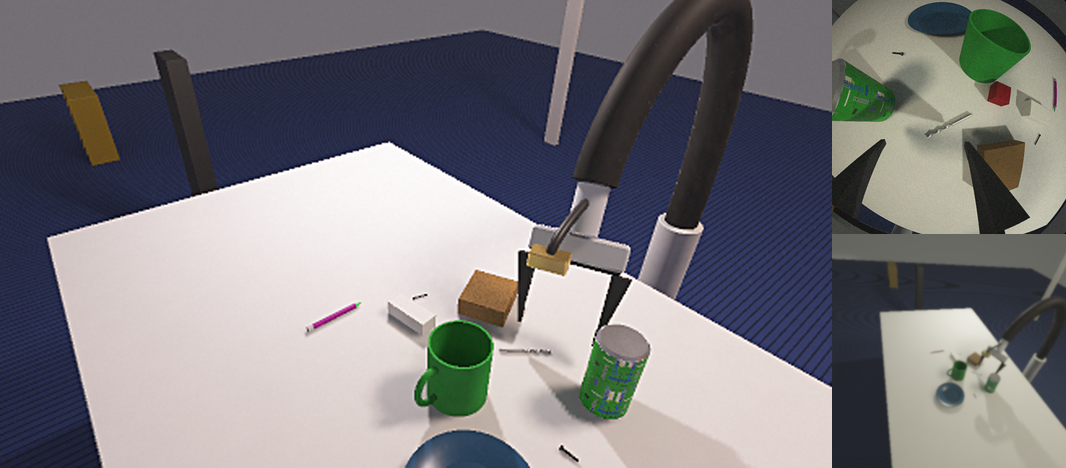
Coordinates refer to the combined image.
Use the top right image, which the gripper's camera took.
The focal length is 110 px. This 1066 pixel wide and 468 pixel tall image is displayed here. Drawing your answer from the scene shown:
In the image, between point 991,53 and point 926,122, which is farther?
point 926,122

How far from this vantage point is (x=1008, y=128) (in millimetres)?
179

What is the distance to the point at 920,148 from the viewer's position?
169mm

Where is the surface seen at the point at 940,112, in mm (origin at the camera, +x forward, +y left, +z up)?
(174, 15, 7)

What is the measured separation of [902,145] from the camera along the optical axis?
0.549 ft

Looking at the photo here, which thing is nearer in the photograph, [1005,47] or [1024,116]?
[1005,47]

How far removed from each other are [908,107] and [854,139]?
0.152 metres

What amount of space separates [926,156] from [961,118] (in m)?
0.087

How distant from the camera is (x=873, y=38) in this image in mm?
173

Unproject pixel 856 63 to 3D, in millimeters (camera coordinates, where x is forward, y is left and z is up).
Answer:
(168, 229, 138)

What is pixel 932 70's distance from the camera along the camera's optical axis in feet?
0.579

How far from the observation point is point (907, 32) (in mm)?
178

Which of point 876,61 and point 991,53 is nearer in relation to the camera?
point 991,53

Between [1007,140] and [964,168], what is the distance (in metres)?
0.096

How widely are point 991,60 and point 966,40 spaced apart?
4.2cm

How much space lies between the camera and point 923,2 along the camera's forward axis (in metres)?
0.187

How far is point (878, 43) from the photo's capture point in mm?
173
